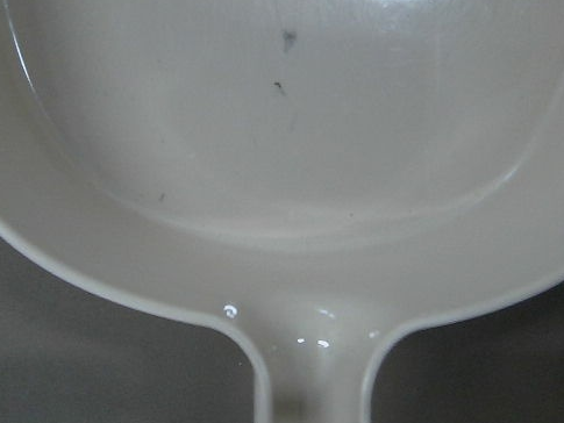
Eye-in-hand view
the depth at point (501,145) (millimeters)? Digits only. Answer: 187
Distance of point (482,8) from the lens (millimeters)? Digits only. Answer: 184
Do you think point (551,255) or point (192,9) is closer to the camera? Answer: point (551,255)
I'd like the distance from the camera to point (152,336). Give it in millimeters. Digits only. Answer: 210
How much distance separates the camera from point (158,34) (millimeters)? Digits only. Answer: 183
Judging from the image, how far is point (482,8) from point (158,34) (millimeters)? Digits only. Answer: 108
